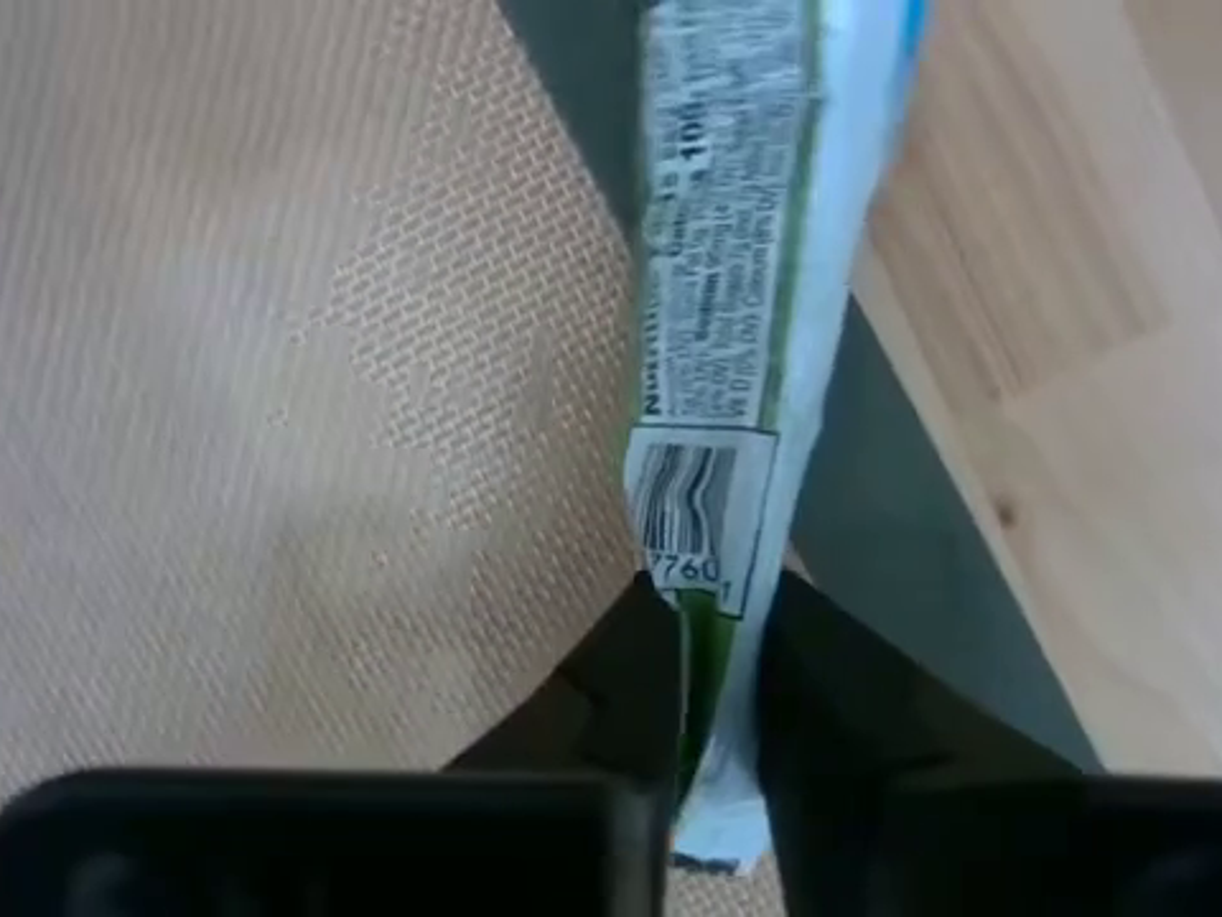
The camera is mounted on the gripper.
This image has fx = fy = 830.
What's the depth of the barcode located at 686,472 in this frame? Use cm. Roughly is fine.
9 centimetres
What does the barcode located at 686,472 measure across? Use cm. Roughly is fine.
1 centimetre
